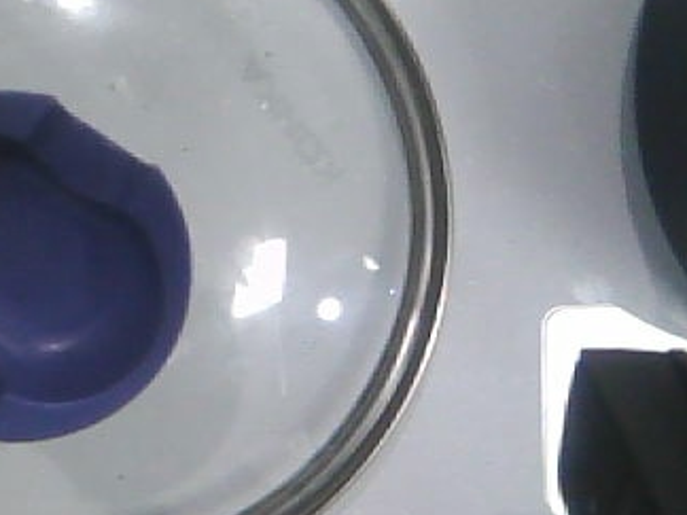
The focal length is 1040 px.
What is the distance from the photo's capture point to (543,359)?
0.823 ft

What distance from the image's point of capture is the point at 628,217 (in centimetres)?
24.8

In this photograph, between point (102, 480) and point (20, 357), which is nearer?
point (20, 357)

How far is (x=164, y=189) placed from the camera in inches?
6.94

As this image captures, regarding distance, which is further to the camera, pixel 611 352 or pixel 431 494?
pixel 431 494

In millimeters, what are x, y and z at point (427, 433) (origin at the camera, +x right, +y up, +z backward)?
(19, -41, -251)

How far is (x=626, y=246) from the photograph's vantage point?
0.249 m

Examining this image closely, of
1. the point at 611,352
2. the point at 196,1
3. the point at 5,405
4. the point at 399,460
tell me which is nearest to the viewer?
the point at 611,352

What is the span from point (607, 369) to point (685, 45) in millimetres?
122

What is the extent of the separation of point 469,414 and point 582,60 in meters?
0.086

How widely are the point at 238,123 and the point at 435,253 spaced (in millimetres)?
54

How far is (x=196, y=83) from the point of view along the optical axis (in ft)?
0.761

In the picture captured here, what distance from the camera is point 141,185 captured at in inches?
6.97

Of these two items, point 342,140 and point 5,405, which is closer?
point 5,405

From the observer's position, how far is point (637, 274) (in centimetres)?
25.0

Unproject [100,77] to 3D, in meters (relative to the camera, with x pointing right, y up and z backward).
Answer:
(-0.055, 0.041, -0.230)

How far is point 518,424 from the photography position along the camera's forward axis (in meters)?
0.253

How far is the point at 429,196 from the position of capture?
0.238 m

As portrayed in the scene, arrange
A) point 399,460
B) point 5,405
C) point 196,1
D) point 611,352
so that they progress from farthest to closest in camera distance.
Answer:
point 399,460 > point 196,1 > point 5,405 > point 611,352

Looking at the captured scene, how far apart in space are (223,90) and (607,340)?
0.351 feet

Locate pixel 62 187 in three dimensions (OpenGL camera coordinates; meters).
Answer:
(-0.049, 0.012, -0.180)

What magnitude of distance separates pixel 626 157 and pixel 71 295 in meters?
0.133

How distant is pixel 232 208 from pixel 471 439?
0.078m
